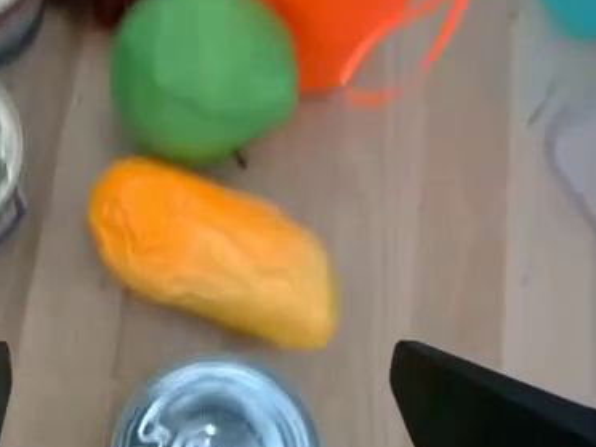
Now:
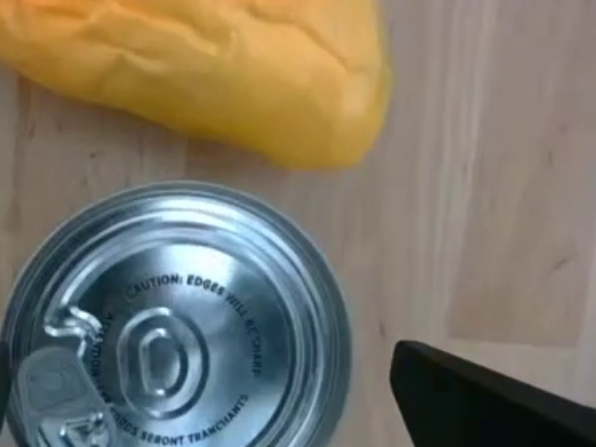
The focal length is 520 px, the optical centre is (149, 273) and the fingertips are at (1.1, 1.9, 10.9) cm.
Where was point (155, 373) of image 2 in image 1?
out of view
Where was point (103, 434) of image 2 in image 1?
out of view
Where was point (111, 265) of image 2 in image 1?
[177, 401]
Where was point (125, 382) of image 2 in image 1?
out of view
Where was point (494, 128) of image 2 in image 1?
[420, 326]
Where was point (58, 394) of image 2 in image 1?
out of view
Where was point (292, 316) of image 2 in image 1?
[285, 437]
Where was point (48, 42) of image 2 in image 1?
[156, 284]
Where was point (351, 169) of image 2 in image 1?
[326, 347]
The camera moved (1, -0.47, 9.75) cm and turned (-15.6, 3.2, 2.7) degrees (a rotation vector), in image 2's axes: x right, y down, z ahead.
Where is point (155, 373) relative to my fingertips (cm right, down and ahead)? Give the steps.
Same point in image 1: out of view, so can't triangulate
Depth ≈ 12.4 cm
Right of the camera = (x - centre x) · depth / focal length = (155 - 149) · 12.4 / 520 = 0.1 cm
Down from the camera = (y - centre y) · depth / focal length = (373 - 273) · 12.4 / 520 = 2.4 cm
Offset = (right, down, depth) - fingertips = (0.1, 2.4, 12.4) - (1.1, 1.9, 10.9) = (-1.0, 0.5, 1.5) cm
Between the fingers? maybe
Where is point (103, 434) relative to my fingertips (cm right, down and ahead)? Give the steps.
Same point in image 1: out of view, so can't triangulate
Depth ≈ 12.1 cm
Right of the camera = (x - centre x) · depth / focal length = (103 - 149) · 12.1 / 520 = -1.1 cm
Down from the camera = (y - centre y) · depth / focal length = (434 - 273) · 12.1 / 520 = 3.7 cm
Offset = (right, down, depth) - fingertips = (-1.1, 3.7, 12.1) - (1.1, 1.9, 10.9) = (-2.2, 1.8, 1.2) cm
Between the fingers? no
